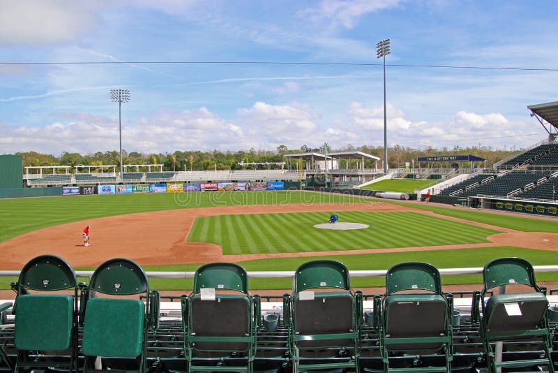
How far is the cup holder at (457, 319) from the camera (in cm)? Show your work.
Opposite edges: (456, 309), (456, 327)
True size ≈ 21.7 cm
Size in pixels = 327 − 309 = 18 px
Focal length ≈ 410 px
Depth = focal length × true size ÷ size in pixels = 410 × 21.7 ÷ 18 = 494.3 cm
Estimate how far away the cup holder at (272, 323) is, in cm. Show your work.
Opposite edges: (271, 313), (271, 331)
True size ≈ 22.2 cm
Size in pixels = 331 − 313 = 18 px
Depth = focal length × true size ÷ size in pixels = 410 × 22.2 ÷ 18 = 505.7 cm
